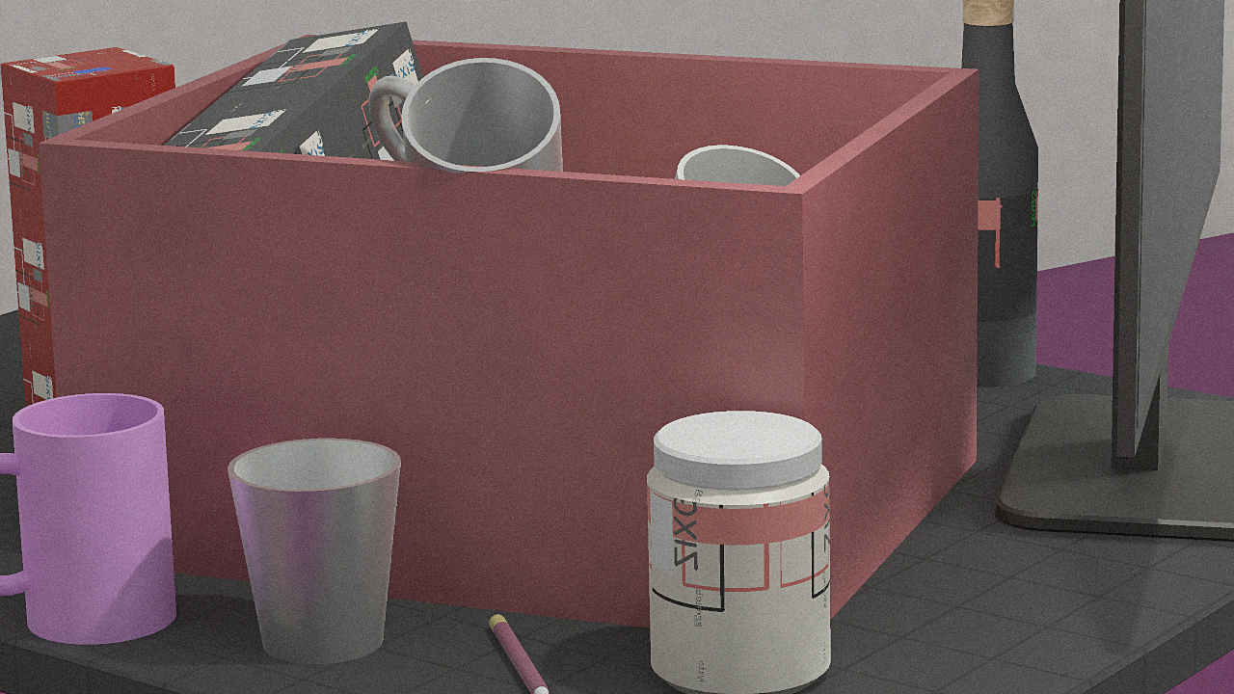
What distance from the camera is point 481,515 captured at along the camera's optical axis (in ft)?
5.42

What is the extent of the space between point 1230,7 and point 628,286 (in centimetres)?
453.5

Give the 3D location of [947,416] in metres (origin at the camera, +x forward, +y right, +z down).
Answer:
(1.810, 0.176, 0.037)

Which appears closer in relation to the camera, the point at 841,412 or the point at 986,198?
the point at 841,412

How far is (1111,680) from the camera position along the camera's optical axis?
1567 millimetres

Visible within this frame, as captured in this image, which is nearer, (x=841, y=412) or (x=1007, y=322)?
(x=841, y=412)

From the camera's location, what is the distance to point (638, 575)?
1.63 meters

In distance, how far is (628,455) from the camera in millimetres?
1614

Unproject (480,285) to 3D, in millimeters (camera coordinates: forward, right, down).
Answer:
(1619, -65, -29)

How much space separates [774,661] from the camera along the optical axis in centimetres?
153.2

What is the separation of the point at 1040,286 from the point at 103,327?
416.8 cm

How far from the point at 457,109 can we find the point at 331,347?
13.3 cm

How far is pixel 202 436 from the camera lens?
169.9 centimetres

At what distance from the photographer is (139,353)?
1699 mm

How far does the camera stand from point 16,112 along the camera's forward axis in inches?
74.10

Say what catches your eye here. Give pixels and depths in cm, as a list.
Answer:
- jar (738,554): 151.5 cm

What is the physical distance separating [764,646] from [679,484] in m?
0.08
